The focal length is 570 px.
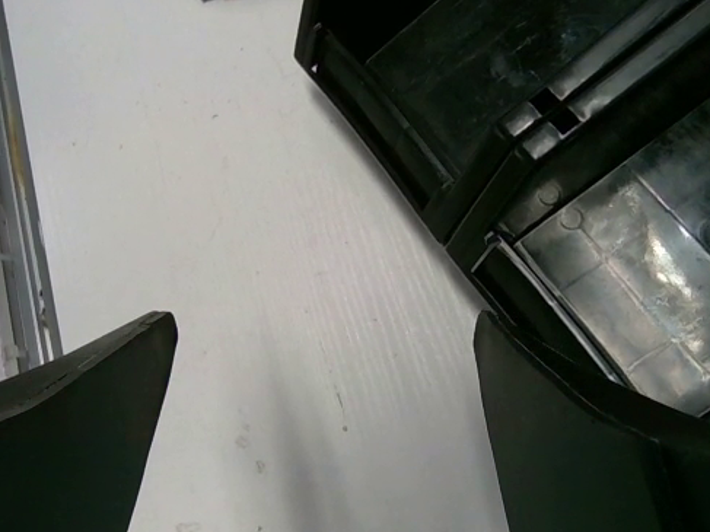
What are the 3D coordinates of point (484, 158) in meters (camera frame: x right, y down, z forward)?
(0.044, -0.037, 0.196)

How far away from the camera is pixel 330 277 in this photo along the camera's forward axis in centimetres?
28.2

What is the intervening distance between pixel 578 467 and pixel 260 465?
0.219m

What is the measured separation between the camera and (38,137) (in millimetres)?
365

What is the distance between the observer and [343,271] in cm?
28.0

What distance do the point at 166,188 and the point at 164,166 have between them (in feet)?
0.045

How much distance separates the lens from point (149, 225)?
32.3 centimetres

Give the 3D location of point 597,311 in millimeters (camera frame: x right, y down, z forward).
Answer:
(101, 19, 239)

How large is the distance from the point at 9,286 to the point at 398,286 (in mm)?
252

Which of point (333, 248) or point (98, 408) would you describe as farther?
point (333, 248)

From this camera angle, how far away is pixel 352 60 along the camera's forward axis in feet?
0.817

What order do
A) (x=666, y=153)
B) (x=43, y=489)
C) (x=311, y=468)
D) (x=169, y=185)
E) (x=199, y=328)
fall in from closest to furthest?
1. (x=43, y=489)
2. (x=666, y=153)
3. (x=311, y=468)
4. (x=199, y=328)
5. (x=169, y=185)

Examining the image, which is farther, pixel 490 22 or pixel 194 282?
pixel 194 282

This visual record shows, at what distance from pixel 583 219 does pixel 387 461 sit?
0.451 feet

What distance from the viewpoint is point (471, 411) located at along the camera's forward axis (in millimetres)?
250

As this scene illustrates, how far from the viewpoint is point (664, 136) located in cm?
24.1

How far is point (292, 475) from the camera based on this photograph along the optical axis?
0.891 feet

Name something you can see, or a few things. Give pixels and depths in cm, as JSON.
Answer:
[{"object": "black three-compartment tray", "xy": [376, 96], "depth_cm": 24.2}]
